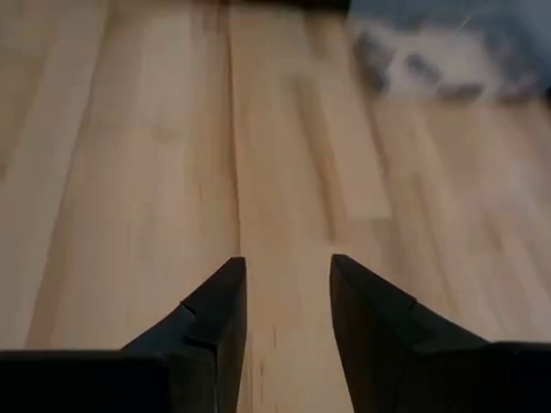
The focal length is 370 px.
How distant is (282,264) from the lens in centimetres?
28.6

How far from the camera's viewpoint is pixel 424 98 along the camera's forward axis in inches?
16.93

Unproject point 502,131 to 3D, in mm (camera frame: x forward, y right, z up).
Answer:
(427, 247, 82)

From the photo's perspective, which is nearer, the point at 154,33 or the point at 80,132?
the point at 80,132

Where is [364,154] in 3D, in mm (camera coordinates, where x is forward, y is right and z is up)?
(365, 84, 50)

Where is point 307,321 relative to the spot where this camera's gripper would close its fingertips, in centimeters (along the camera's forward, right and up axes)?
(15.7, 2.0, -6.3)

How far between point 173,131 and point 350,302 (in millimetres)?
285

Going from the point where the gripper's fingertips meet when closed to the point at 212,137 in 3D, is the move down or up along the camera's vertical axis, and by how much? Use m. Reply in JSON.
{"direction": "up", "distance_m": 0.083}

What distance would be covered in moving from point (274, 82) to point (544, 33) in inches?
14.38

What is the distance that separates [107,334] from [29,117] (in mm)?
208

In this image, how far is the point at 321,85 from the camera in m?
0.406

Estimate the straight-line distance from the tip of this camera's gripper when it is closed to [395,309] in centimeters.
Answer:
4.2

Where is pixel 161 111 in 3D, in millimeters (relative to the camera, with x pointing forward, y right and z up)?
(341, -107, 89)

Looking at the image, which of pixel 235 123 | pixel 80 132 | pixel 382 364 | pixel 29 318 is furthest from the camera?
pixel 235 123

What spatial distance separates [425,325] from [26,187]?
0.303m

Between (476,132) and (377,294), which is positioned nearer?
(377,294)

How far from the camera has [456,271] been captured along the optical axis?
316mm

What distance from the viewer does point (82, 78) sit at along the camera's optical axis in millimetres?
344

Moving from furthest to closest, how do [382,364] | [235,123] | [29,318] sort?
1. [235,123]
2. [29,318]
3. [382,364]

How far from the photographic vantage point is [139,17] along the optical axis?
0.409 m

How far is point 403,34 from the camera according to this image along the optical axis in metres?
0.489

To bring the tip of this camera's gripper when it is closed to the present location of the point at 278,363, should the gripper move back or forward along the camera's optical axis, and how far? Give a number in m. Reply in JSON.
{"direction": "forward", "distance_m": 0.137}

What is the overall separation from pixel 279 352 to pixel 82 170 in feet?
0.685

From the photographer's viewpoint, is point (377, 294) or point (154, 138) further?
point (154, 138)

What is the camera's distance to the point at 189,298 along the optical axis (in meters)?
0.076

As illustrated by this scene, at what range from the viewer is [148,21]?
0.409 meters

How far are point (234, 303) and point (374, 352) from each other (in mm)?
29
